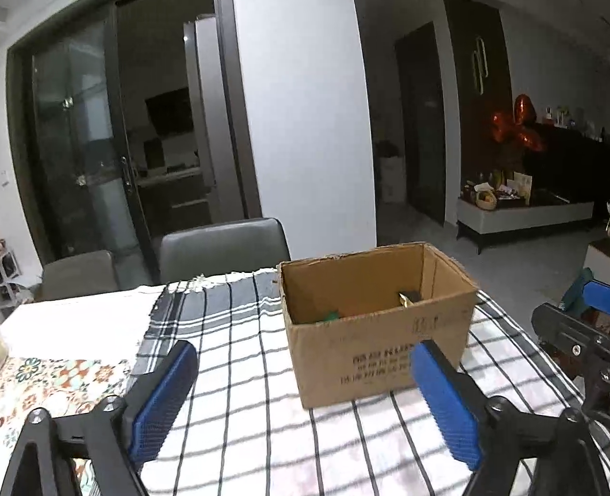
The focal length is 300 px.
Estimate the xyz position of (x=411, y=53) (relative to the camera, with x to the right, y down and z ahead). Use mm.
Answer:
(1152, -2143, 2553)

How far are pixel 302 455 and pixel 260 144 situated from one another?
1308 mm

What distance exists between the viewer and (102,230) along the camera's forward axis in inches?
58.68

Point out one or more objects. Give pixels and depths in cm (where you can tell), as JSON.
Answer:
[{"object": "snack packets", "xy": [332, 316]}, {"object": "checked tablecloth", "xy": [284, 464], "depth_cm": 27.3}, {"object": "open cardboard box", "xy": [380, 348], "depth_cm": 31.1}, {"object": "patterned mat", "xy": [35, 392]}]

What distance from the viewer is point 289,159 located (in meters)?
1.385

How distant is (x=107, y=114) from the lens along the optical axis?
1.235 meters

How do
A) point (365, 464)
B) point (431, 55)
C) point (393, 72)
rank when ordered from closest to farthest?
1. point (365, 464)
2. point (431, 55)
3. point (393, 72)

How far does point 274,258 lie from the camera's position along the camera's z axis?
781mm

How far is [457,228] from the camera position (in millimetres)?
2478

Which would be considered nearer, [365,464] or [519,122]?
[365,464]

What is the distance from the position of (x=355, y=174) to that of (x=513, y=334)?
117.8 cm

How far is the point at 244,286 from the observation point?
0.675 meters

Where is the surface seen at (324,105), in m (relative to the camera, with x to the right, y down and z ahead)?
(0.091, -0.683, 1.298)

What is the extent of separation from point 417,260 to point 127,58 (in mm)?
4002

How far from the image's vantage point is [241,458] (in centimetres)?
28.2

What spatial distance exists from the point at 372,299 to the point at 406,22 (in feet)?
11.161

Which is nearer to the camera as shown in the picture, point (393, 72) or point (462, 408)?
point (462, 408)

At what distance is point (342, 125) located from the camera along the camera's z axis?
53.03 inches
